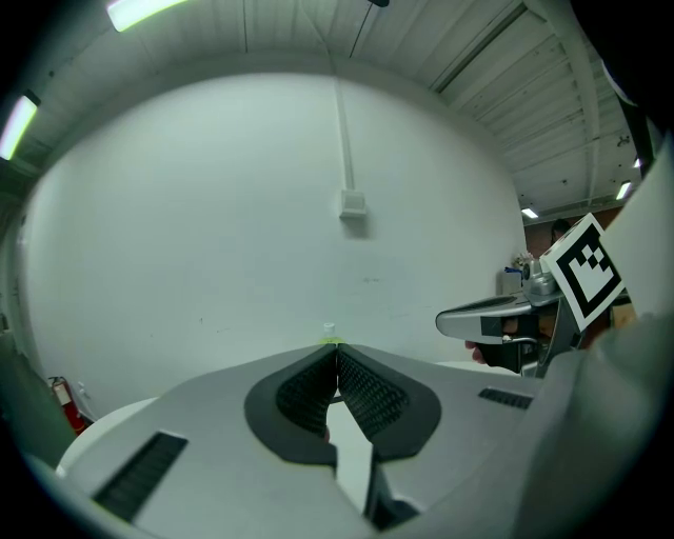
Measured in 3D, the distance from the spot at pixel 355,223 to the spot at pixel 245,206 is 0.379 m.
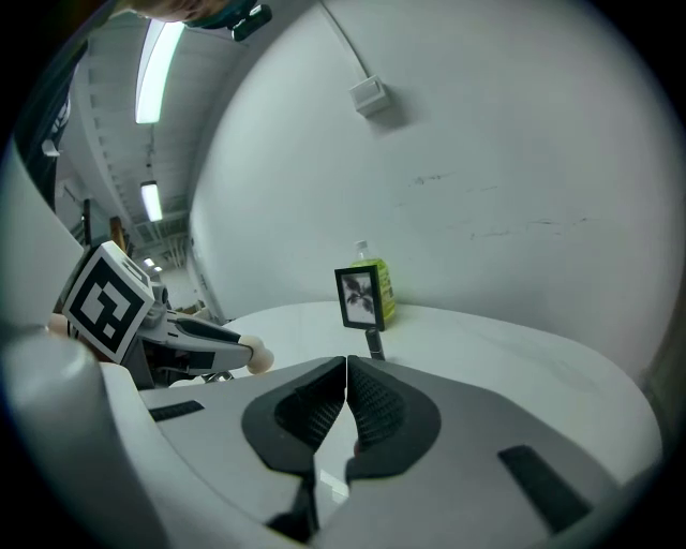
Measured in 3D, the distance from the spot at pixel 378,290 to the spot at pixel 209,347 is 0.310 m.
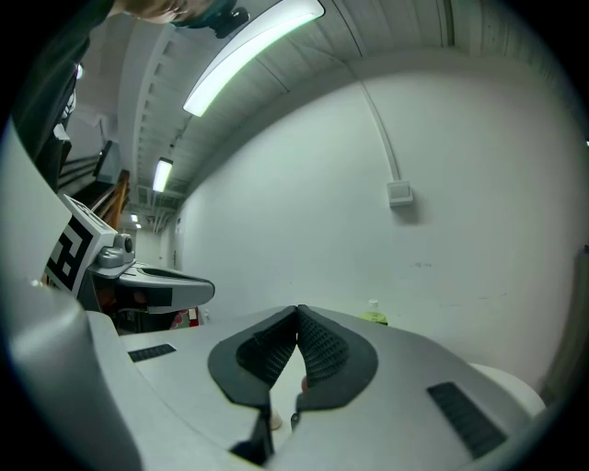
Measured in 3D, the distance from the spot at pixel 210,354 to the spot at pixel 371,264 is 0.573 m.
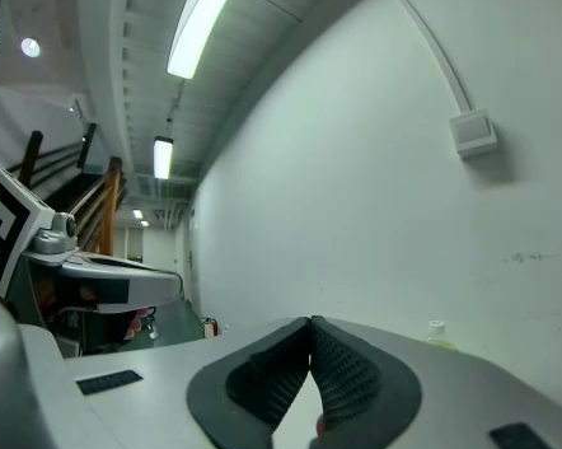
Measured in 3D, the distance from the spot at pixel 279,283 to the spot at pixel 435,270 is 0.693 m.
